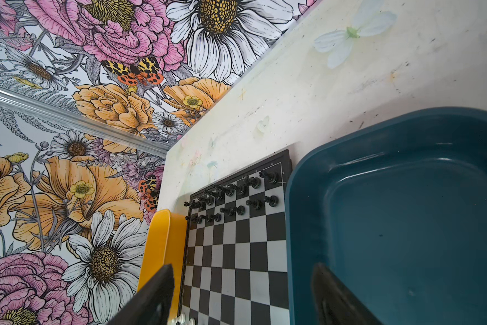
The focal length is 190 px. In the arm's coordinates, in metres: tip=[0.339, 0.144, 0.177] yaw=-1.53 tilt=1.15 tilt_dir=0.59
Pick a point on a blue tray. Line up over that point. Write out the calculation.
Blue tray: at (306, 222)
Spot straight below the gripper: (361, 266)
Error right in the picture ≈ -0.030 m
Error up in the picture ≈ 0.040 m
Picture right, in the arm's axes = (cos(yaw), sin(yaw)) = (cos(-1.53), sin(-1.53)) = (0.041, -0.999)
Picture up, in the arm's axes = (-sin(yaw), cos(yaw)) = (0.999, 0.041)
Move = error right × picture right + error up × picture up = -0.030 × (0.041, -0.999) + 0.040 × (0.999, 0.041) = (0.039, 0.032) m
Goal = tip + move = (0.339, 0.144) + (0.039, 0.032) = (0.378, 0.176) m
Length of the move = √(0.039² + 0.032²) = 0.050 m
Lined up before moving (within 0.02 m)? 0.050 ≥ 0.02, so no
